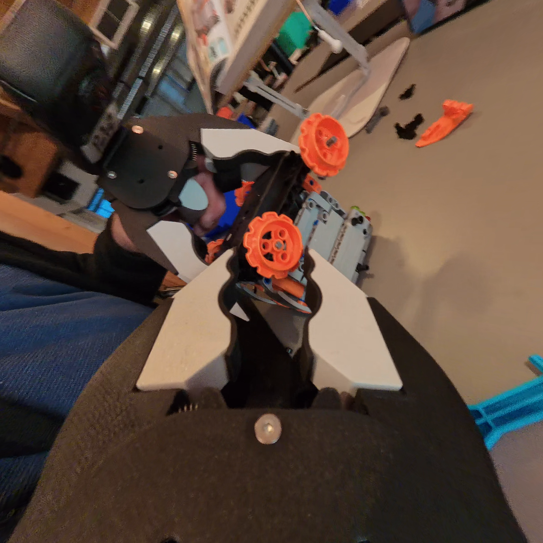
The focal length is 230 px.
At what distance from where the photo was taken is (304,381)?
201 millimetres

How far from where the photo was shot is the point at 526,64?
0.179 metres

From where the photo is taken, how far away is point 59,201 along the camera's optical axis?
467.8cm

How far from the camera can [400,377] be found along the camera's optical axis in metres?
0.064

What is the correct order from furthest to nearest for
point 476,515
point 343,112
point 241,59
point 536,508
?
point 343,112, point 241,59, point 536,508, point 476,515

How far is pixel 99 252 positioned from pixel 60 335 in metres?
0.135

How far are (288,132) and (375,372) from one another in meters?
0.616

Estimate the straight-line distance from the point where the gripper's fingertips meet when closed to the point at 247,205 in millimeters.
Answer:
67

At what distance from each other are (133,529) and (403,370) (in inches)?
2.70

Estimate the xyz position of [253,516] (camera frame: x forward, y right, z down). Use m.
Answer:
(0.038, -0.003, 0.041)

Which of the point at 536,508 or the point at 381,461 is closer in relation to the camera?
the point at 381,461

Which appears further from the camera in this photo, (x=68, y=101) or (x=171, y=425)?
(x=68, y=101)

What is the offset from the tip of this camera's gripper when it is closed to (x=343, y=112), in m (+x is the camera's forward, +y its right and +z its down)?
(0.221, 0.118, -0.246)

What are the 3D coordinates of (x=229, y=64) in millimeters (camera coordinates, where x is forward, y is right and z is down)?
(339, -62, -309)

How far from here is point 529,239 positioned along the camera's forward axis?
0.133 metres

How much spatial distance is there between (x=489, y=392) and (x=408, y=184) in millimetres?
176

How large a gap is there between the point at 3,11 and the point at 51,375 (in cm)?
490.0

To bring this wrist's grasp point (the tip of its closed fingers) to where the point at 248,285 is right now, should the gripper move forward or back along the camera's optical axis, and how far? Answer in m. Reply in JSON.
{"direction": "forward", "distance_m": 0.074}

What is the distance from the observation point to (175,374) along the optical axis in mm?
64

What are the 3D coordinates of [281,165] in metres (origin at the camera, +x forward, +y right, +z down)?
(0.178, 0.008, -0.083)

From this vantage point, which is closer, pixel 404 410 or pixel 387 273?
pixel 404 410

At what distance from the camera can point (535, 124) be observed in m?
0.156

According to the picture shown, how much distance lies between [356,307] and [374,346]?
0.71 inches

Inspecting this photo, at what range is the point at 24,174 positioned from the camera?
12.838 ft

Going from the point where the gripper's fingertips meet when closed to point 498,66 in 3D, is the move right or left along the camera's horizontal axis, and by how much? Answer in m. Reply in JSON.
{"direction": "right", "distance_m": 0.196}

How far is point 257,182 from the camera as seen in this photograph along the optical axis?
0.209m

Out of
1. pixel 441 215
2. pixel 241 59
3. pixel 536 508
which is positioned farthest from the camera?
pixel 241 59
